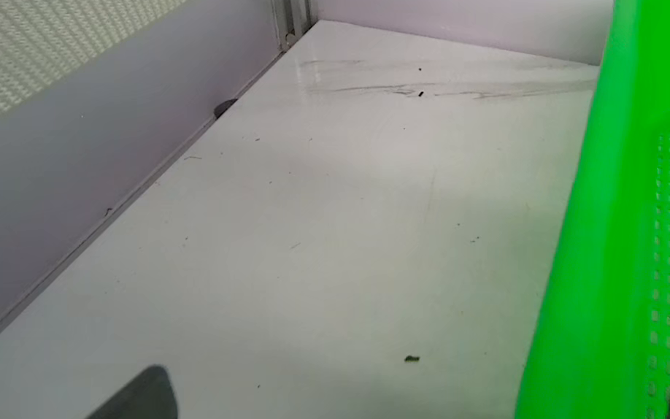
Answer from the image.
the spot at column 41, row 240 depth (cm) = 34.0
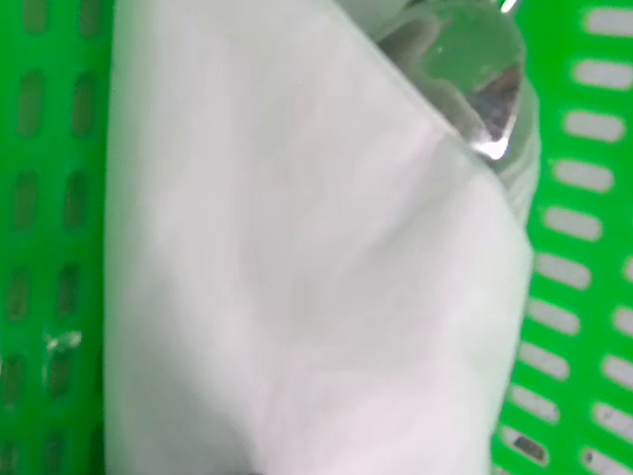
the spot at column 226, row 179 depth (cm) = 8.9
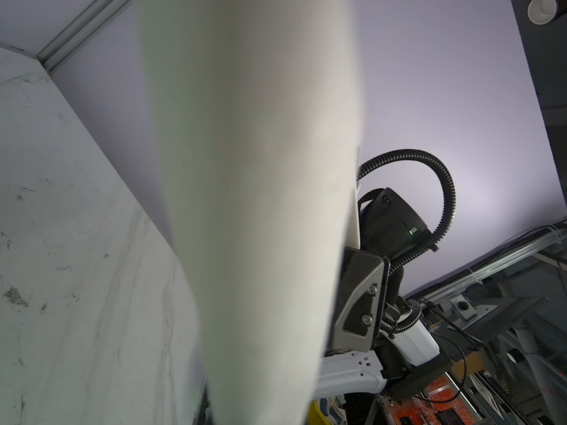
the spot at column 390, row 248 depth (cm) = 27.6
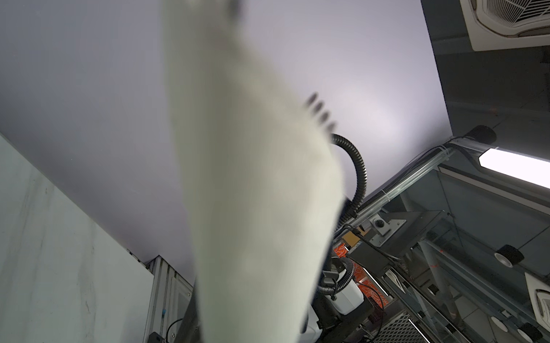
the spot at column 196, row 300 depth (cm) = 8.2
